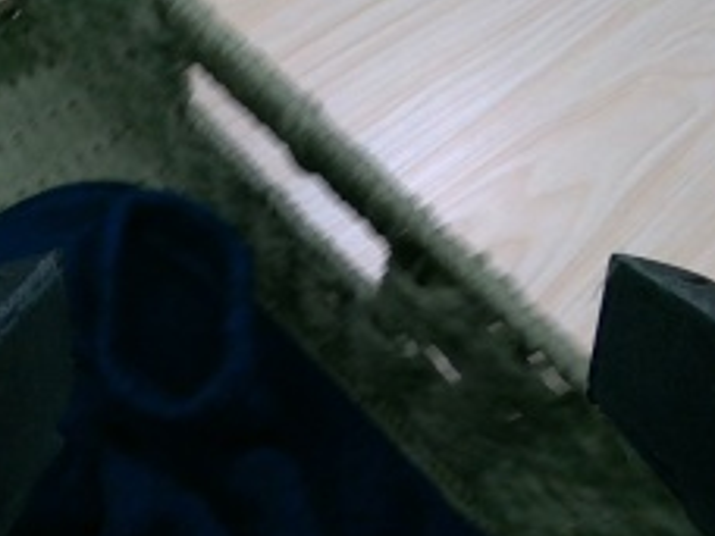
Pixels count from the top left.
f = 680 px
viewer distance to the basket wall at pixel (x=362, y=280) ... 0.18 meters
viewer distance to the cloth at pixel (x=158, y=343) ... 0.19 meters
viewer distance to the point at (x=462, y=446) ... 0.19 meters
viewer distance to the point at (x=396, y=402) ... 0.21 meters
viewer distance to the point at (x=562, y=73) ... 0.32 meters
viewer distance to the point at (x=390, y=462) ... 0.22 meters
